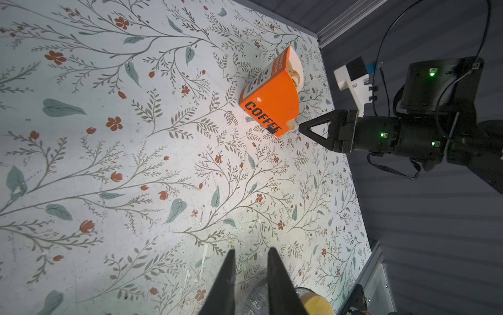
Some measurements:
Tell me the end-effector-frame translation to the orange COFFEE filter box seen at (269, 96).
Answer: right: 3.5 centimeters, then up: 3.9 centimeters, then forward: 25.0 centimeters
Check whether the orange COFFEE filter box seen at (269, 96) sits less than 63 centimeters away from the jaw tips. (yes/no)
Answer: yes
